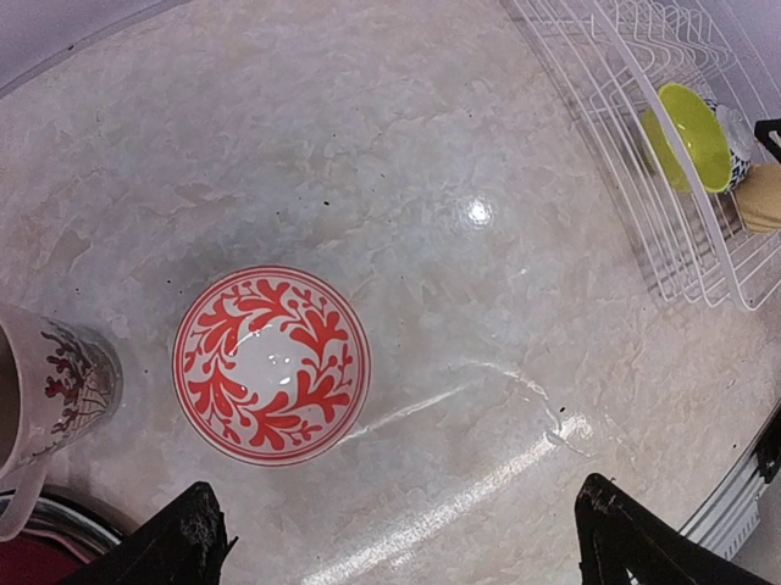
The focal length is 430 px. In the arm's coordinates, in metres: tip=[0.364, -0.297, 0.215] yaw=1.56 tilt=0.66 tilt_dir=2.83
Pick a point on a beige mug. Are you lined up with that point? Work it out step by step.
Beige mug: at (57, 368)
Spot straight below the gripper: (339, 426)
Offset right in the picture: about -0.147 m
Offset up in the picture: about 0.029 m
Picture right, in the arm's axes = (cos(yaw), sin(yaw)) = (cos(1.56), sin(1.56)) = (0.011, 1.000)
Picture up, in the arm's axes = (-sin(yaw), cos(yaw)) = (-1.000, 0.011)
Move = offset right * picture right + offset up * picture up = -0.147 * (0.011, 1.000) + 0.029 * (-1.000, 0.011) = (-0.031, -0.147) m
Target = tip + move = (0.364, -0.297) + (-0.031, -0.147) = (0.333, -0.444) m
Distance to move = sqrt((-0.031)^2 + (-0.147)^2) = 0.150 m
Lined up (within 0.02 m)? 0.150 >= 0.02, so no
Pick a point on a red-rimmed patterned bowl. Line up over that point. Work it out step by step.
Red-rimmed patterned bowl: at (272, 362)
Spot straight below the gripper: (339, 426)
Offset right in the picture: about -0.040 m
Offset up in the picture: about 0.038 m
Picture right, in the arm's axes = (cos(yaw), sin(yaw)) = (cos(1.56), sin(1.56)) = (0.011, 1.000)
Picture up, in the arm's axes = (-sin(yaw), cos(yaw)) = (-1.000, 0.011)
Move = offset right * picture right + offset up * picture up = -0.040 * (0.011, 1.000) + 0.038 * (-1.000, 0.011) = (-0.038, -0.040) m
Target = tip + move = (0.364, -0.297) + (-0.038, -0.040) = (0.326, -0.337) m
Distance to move = sqrt((-0.038)^2 + (-0.040)^2) = 0.055 m
Lined up before moving (within 0.02 m)? 0.055 >= 0.02, so no
